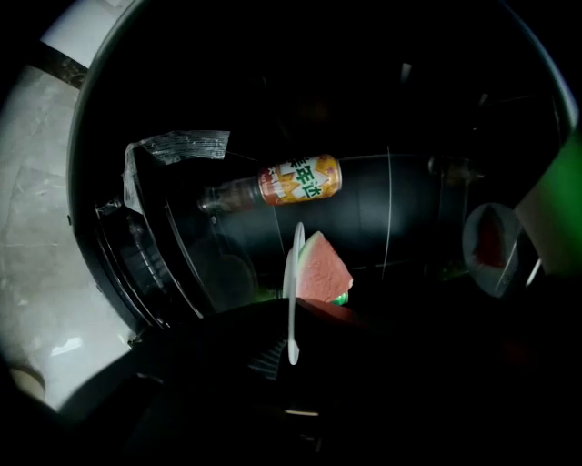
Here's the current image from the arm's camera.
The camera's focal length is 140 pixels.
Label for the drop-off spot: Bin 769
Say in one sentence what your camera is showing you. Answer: A dim, dark container holds a wedge of watermelon, a colourful can-shaped item and some clear plastic.
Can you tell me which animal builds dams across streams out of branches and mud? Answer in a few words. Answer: The beaver
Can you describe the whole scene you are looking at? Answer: You are looking into a dark, round-rimmed container in dim light. Inside are a wedge of watermelon, a thin white object, a can-shaped item with an orange, white and green design, and some clear plastic. A pale tiled floor shows outside the rim on the left.
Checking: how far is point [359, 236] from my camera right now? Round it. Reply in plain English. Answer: Approximately 0.26 m.
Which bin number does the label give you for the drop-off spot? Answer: The label gives bin 769.
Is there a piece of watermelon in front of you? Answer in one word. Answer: Yes
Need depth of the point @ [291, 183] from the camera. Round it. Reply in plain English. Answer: It's roughly 0.17 m from the lens.
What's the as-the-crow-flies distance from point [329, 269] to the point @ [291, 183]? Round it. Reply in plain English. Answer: 0.11 m or so.
